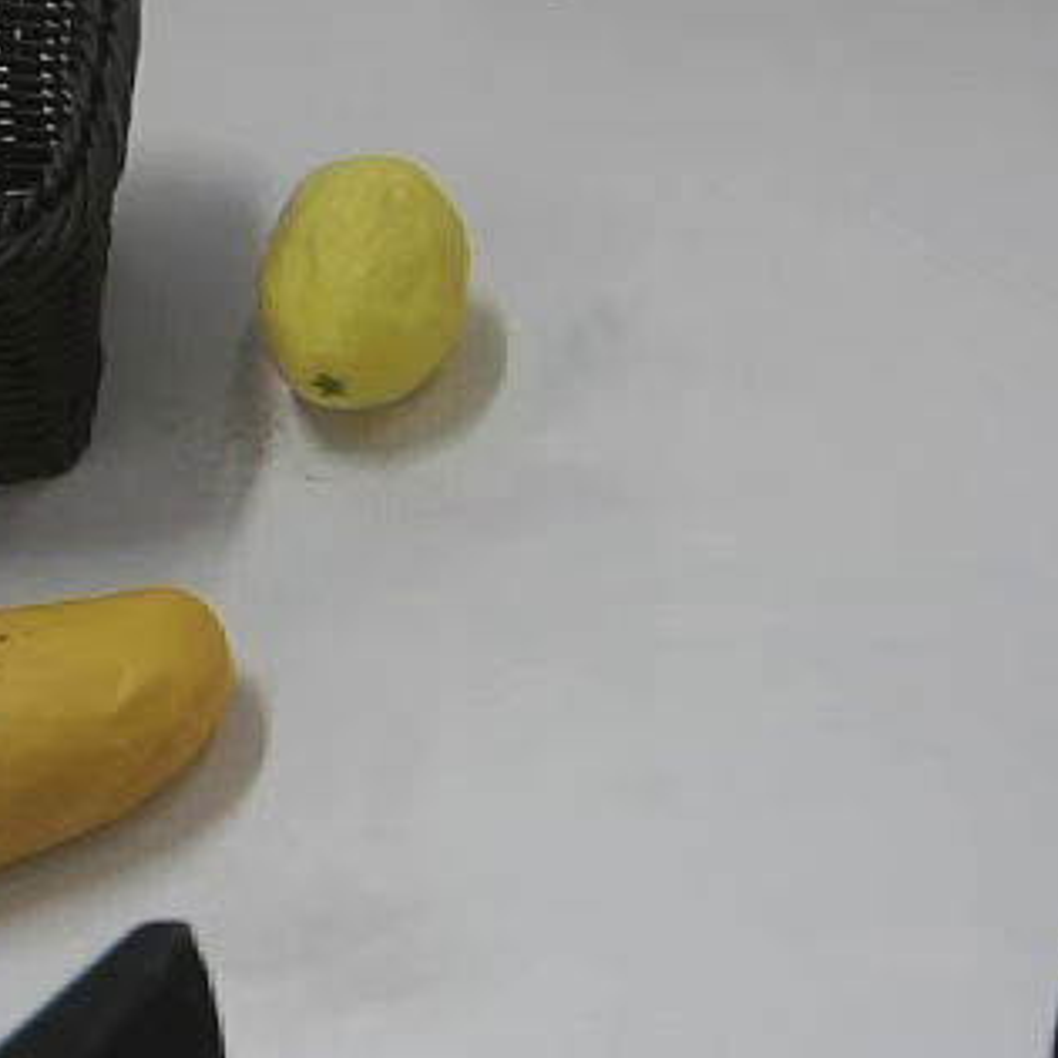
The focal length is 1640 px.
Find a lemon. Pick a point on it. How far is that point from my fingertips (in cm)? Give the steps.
Where the fingertips would meet: at (646, 1050), depth ≈ 12.1 cm
Lemon: at (361, 280), depth ≈ 46.3 cm
Forward = object depth − fingertip depth = 46.3 − 12.1 = 34.2 cm
Right of the fingertips ≈ -8.3 cm
Down from the fingertips ≈ -14.4 cm
Total distance = √(forward² + right² + down²) = √(34.2² + (-8.3)² + (-14.4)²) = 38.0 cm
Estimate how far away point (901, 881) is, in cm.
39.6
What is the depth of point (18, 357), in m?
0.440
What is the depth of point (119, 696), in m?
0.383
